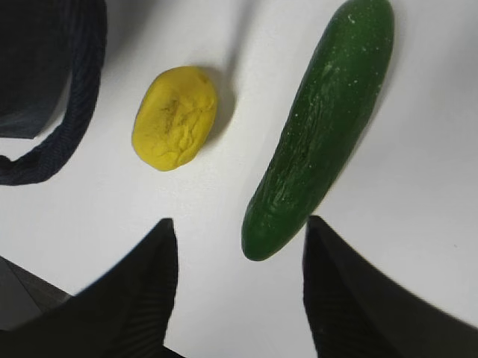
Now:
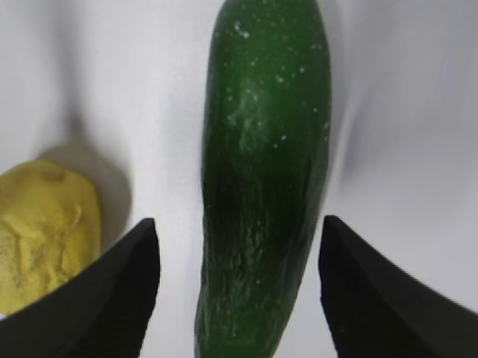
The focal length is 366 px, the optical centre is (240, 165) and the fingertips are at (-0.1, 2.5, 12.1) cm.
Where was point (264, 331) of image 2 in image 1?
[301, 204]
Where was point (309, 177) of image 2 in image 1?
[360, 113]
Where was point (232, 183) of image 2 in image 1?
[317, 101]
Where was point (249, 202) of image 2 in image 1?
[323, 114]
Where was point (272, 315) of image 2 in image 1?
[309, 195]
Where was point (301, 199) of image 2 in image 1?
[352, 121]
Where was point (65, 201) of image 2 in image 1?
[207, 93]
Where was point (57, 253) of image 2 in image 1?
[194, 121]
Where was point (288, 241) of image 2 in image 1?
[337, 145]
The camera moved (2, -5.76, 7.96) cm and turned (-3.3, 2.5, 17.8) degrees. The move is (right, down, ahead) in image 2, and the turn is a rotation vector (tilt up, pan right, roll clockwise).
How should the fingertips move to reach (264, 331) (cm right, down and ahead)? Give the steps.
Same point in image 1: (301, 204)
Lens distortion: small
Corrected for the turn = (301, 204) rotated by (3.3, -2.5, -17.8) degrees = (290, 165)
Parallax in y = 165 − 331 = -166 px
Pixels from centre = 165 − 165 = 0 px
Depth = (focal length × move down − pixels from centre × move ahead) / parallax = (366 × (-5.76) − 0 × 7.96) / (-166) = (-2108.16 − 0) / (-166) = -2108.16 / (-166) = 12.7 cm
Right of the camera = (x − centre x) × depth / focal length = (264 − 240) × 12.7 / 366 = 0.8 cm
Down from the camera = (y − centre y) × depth / focal length = (331 − 165) × 12.7 / 366 = 5.8 cm
Offset = (right, down, depth) − fingertips = (0.8, 5.8, 12.7) − (-0.1, 2.5, 12.1) = (0.9, 3.3, 0.6) cm
Between the fingers? no
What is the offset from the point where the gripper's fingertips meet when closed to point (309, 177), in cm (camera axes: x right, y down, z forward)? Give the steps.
Same point in image 1: (360, 113)
Lens distortion: small
Corrected for the turn = (360, 113) rotated by (3.3, -2.5, -17.8) degrees = (319, 60)
Parallax in y = 60 − 177 = -117 px
Pixels from centre = 60 − 165 = -105 px
Depth = (focal length × move down − pixels from centre × move ahead) / parallax = (366 × (-5.76) − (-105) × 7.96) / (-117) = (-2108.16 − (-835.8)) / (-117) = -1272.36 / (-117) = 10.9 cm
Right of the camera = (x − centre x) × depth / focal length = (309 − 240) × 10.9 / 366 = 2.1 cm
Down from the camera = (y − centre y) × depth / focal length = (177 − 165) × 10.9 / 366 = 0.4 cm
Offset = (right, down, depth) − fingertips = (2.1, 0.4, 10.9) − (-0.1, 2.5, 12.1) = (2.2, -2.1, -1.2) cm
Between the fingers? no
